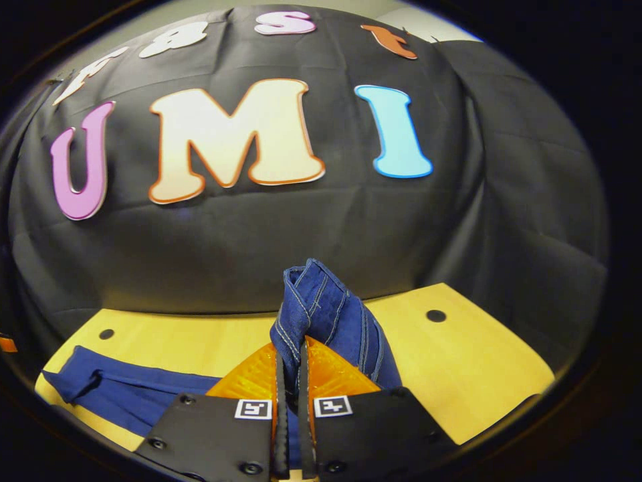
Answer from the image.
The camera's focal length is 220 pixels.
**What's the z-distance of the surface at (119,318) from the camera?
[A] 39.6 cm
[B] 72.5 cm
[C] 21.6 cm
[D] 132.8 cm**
[A]

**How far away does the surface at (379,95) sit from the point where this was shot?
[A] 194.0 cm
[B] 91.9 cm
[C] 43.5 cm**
[C]

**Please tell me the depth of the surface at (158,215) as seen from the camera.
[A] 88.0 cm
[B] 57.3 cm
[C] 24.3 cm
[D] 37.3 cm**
[D]

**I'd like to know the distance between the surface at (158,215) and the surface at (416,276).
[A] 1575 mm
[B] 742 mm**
[B]

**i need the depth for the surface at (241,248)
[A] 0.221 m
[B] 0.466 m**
[B]

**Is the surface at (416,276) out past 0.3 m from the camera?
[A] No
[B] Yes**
[B]

